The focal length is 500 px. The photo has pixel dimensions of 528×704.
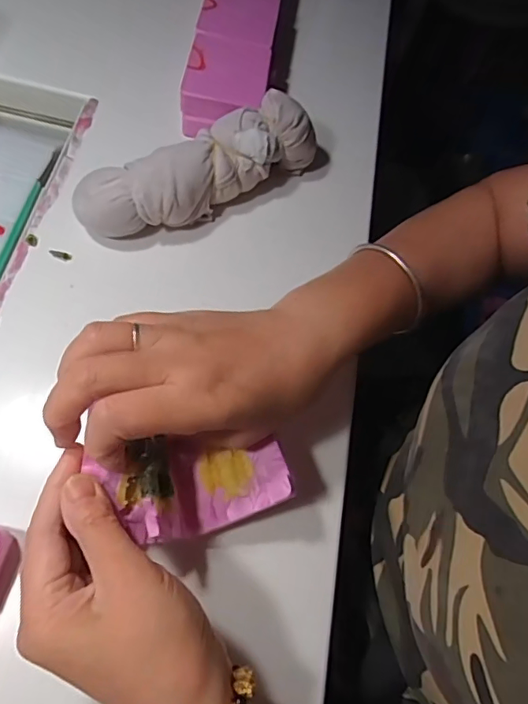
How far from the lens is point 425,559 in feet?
0.826

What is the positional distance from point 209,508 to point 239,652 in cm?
8.2

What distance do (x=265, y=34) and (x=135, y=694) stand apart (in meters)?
0.497

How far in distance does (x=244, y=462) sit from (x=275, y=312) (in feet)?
0.293

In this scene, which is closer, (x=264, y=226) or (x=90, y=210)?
(x=90, y=210)

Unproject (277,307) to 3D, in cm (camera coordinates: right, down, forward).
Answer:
(0.7, -2.5, 28.7)

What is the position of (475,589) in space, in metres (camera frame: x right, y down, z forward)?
(0.093, 0.104, 0.221)

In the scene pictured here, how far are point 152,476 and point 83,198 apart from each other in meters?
0.208

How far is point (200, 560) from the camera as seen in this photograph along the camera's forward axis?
0.992 ft

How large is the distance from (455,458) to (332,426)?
10.5 centimetres

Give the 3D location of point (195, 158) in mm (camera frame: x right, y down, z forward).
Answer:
(-50, -140, 364)

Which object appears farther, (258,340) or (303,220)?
(303,220)

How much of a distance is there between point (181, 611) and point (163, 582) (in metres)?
0.014

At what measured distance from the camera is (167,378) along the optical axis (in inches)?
9.22

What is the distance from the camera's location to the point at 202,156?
36.7 cm

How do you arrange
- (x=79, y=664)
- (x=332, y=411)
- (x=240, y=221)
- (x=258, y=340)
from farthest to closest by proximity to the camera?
(x=240, y=221) → (x=332, y=411) → (x=258, y=340) → (x=79, y=664)

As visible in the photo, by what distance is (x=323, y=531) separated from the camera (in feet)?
1.042

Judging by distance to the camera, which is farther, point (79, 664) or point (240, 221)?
point (240, 221)

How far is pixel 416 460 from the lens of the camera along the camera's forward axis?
0.295m

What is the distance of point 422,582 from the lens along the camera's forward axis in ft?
0.811

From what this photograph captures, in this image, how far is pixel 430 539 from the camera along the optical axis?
254mm

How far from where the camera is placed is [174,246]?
1.292 feet

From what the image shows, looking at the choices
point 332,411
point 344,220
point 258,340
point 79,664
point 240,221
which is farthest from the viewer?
point 344,220
